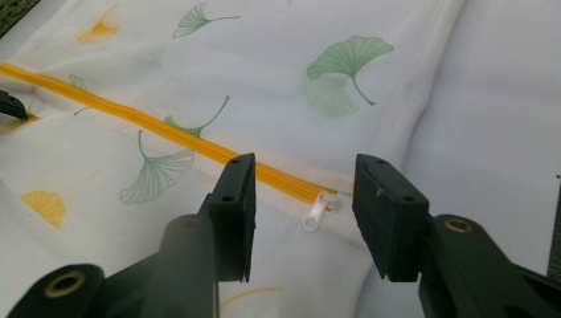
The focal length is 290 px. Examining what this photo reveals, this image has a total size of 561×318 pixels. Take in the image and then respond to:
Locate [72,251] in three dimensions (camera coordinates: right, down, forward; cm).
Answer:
(-12.8, 5.7, 17.5)

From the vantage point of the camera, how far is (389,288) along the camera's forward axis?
124 mm

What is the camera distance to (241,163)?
95 millimetres

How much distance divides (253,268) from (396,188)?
0.09m

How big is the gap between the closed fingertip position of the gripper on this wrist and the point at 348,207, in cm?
4.5

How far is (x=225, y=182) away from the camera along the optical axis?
0.08 metres

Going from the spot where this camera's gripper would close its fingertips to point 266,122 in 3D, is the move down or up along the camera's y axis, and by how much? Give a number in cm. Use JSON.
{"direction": "up", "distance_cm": 2.9}

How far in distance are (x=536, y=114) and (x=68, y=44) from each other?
39.1 cm

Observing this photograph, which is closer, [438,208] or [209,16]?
[438,208]

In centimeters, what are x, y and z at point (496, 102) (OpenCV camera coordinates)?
(11.5, -3.0, 15.1)

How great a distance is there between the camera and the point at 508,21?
0.565ft

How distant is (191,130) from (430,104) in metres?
0.15

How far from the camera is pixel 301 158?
165 mm

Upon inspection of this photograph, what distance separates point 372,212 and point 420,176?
74 mm

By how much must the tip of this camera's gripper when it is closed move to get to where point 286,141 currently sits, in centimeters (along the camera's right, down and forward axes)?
(-0.5, -1.7, 6.0)

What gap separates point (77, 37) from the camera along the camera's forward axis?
0.968ft

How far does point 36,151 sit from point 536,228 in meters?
0.32

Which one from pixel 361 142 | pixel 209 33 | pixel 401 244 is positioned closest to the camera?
pixel 401 244

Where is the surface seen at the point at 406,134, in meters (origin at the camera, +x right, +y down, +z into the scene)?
(0.068, -0.013, 0.154)

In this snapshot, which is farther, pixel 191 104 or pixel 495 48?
pixel 191 104

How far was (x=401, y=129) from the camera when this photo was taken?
0.515 feet

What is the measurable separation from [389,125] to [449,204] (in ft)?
0.17

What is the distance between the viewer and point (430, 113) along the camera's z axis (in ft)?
0.52

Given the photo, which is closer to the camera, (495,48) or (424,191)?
(424,191)

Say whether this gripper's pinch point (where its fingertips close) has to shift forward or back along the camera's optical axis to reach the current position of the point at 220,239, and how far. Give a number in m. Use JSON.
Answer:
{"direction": "back", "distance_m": 0.040}

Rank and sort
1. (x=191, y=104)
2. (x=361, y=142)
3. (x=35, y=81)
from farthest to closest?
(x=35, y=81) → (x=191, y=104) → (x=361, y=142)

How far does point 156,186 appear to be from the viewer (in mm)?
181
